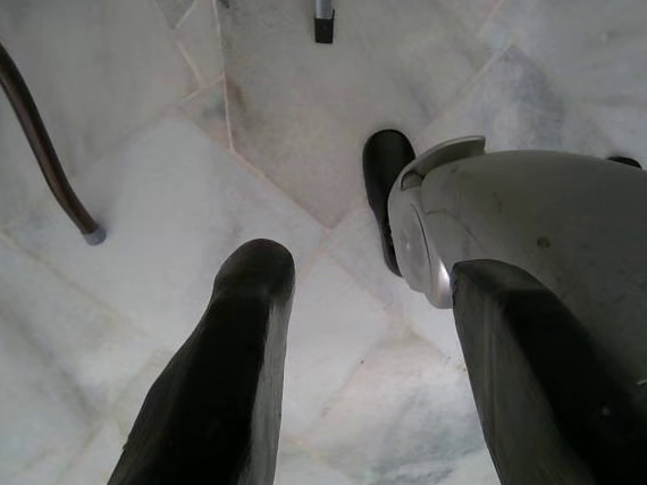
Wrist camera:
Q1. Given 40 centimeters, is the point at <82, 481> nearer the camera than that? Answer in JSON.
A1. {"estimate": false}

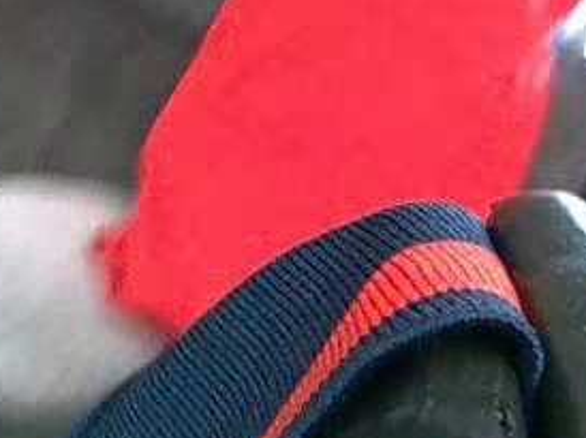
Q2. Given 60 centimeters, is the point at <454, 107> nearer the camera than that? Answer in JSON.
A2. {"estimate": false}

